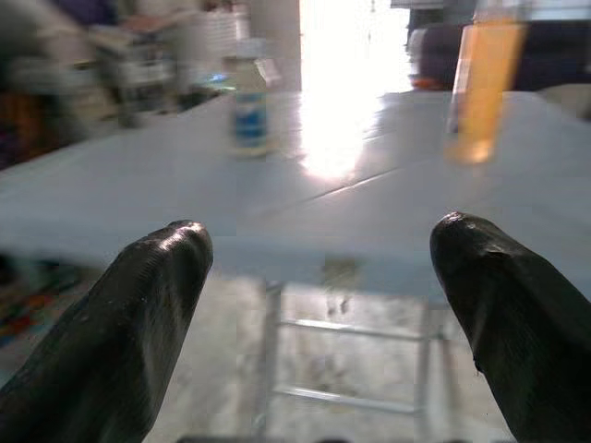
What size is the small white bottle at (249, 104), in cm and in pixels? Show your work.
Actual span: about 13.5 cm
Endpoints: (248, 39), (250, 156)
Apparent span = sqrt((250 - 248)^2 + (156 - 39)^2) = 117 px
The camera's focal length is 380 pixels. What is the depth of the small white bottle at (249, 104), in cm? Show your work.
Distance from the camera = focal length * actual span / apparent span = 380 * 13.5 / 117 = 43.8 cm
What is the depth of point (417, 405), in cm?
87.0
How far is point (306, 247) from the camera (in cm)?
28.9
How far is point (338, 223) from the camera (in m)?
0.321
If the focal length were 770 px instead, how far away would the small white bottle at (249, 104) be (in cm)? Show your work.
Distance from the camera = focal length * actual span / apparent span = 770 * 13.5 / 117 = 88.8 cm
